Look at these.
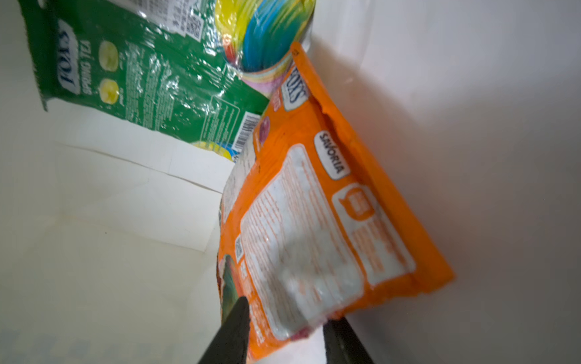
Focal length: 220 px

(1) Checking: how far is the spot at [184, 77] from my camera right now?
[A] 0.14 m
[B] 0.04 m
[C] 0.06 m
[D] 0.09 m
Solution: [A]
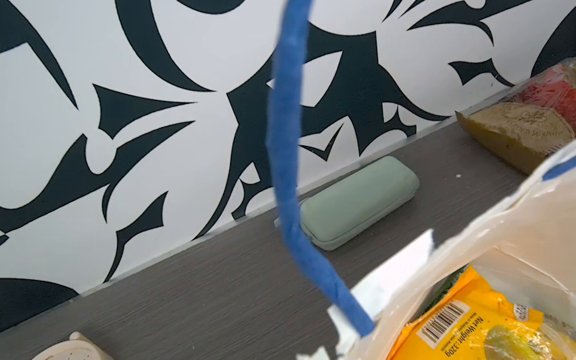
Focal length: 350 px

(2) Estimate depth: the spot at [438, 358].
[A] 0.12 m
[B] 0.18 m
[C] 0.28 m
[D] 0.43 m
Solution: [C]
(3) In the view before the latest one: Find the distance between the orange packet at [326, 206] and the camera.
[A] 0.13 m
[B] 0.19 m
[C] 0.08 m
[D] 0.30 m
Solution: [C]
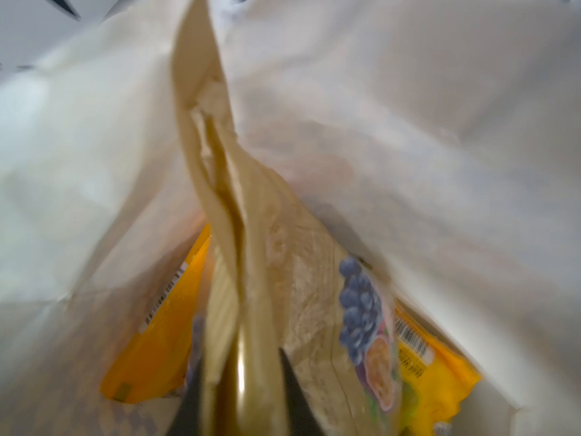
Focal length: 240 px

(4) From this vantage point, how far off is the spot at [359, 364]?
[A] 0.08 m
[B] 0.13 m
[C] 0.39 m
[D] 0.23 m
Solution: [B]
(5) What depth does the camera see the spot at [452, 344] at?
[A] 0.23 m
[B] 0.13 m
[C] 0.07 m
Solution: [A]
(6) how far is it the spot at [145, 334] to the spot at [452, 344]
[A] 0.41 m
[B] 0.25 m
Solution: [B]
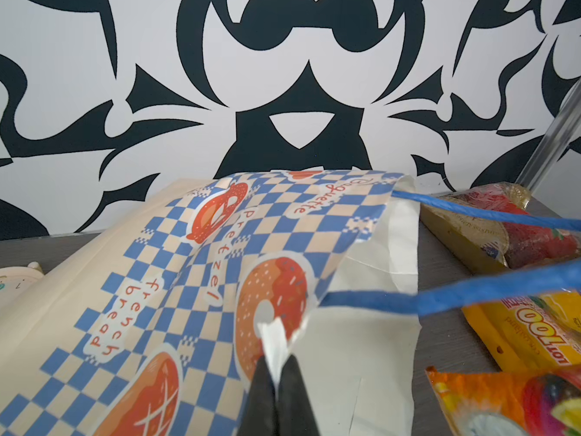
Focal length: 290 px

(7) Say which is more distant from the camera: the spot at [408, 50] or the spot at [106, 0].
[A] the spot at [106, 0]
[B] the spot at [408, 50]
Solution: [B]
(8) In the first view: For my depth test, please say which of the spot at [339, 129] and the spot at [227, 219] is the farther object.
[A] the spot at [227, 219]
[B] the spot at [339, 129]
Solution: [A]
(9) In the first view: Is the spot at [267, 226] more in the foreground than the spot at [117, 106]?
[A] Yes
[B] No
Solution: [A]
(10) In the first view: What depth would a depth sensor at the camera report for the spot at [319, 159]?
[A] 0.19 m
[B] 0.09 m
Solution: [B]
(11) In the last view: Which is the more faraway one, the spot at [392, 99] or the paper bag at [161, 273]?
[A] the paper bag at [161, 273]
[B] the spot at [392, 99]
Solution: [B]
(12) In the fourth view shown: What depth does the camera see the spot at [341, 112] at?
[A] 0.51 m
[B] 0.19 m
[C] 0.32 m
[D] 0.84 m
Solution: [A]
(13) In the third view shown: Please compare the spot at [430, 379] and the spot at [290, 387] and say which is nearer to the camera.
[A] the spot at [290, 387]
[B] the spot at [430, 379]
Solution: [A]
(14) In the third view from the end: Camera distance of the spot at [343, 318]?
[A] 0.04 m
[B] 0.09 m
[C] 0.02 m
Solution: [B]
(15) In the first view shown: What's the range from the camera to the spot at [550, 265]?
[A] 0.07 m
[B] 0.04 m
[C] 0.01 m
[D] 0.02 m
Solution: [A]
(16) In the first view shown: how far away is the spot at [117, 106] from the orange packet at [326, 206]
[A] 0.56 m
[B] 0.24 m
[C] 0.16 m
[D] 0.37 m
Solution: [C]
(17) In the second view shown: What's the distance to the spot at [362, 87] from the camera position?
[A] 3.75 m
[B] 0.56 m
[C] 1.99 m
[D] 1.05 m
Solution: [B]
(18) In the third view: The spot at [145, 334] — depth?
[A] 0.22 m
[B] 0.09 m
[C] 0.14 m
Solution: [C]
